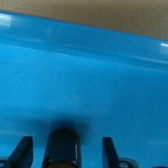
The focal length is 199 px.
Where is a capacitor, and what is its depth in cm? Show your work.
Location: (62, 162)
Opposite edges: (43, 162), (80, 162)
Apparent size = 80 - 43 = 37 px
True size ≈ 2.7 cm
Depth = focal length × true size / apparent size = 199 × 2.7 / 37 = 14.5 cm
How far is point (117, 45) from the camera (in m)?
0.121
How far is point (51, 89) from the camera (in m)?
0.160
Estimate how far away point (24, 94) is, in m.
0.161
